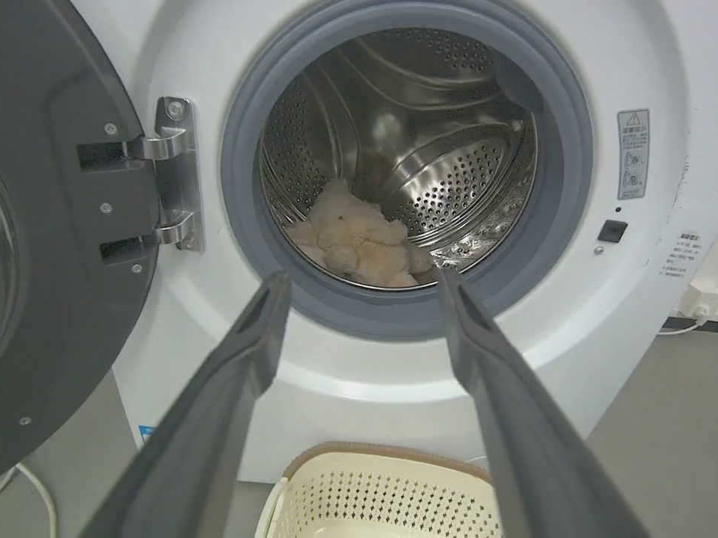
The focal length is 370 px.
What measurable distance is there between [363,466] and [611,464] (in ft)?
1.71

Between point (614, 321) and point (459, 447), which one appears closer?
point (614, 321)

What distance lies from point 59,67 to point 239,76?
0.12m

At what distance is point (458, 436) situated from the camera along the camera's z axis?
1.591 feet

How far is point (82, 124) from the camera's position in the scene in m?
0.26

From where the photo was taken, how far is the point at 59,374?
0.31 metres

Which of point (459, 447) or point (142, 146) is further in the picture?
point (459, 447)

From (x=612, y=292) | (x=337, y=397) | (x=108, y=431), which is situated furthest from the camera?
(x=108, y=431)

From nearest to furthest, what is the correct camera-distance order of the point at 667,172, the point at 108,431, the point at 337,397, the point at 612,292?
the point at 667,172 → the point at 612,292 → the point at 337,397 → the point at 108,431

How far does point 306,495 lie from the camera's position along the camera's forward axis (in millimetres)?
475

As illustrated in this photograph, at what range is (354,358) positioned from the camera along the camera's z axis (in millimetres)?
448

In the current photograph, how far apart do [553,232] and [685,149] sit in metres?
0.13

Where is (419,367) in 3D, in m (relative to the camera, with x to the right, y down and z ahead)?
(0.074, 0.122, 0.450)

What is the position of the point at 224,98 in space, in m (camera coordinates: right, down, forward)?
(-0.116, -0.146, 0.324)

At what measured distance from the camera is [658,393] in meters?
0.83

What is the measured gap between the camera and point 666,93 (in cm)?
29.5

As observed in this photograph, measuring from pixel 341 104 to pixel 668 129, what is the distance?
516 millimetres

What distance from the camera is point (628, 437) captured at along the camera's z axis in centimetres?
71.8

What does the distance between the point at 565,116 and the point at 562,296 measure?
0.19 m

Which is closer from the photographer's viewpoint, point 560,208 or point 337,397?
point 560,208

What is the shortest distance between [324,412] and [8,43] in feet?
1.43

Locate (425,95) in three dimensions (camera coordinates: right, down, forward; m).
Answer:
(0.127, -0.334, 0.713)

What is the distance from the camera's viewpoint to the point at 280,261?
39.9 cm
